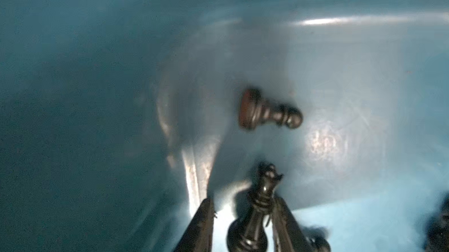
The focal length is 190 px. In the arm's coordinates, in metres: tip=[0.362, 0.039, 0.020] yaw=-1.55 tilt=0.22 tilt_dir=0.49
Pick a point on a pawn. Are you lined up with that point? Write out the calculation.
Pawn: at (258, 112)
Going straight down, the gripper lands at: (239, 209)
Gap right in the picture ≈ 0.008 m
Gap up in the picture ≈ 0.048 m
Picture right, in the arm's axes = (cos(yaw), sin(yaw)) = (cos(-1.55), sin(-1.55)) = (0.021, -1.000)
Picture up, in the arm's axes = (-sin(yaw), cos(yaw)) = (1.000, 0.021)
Move = gap right × picture right + gap up × picture up = 0.008 × (0.021, -1.000) + 0.048 × (1.000, 0.021) = (0.048, -0.007) m
New position = tip + move = (0.362, 0.039) + (0.048, -0.007) = (0.410, 0.032) m
Distance to move = √(0.048² + (-0.007)²) = 0.049 m
Lined up (within 0.02 m)? 0.049 ≥ 0.02, so no
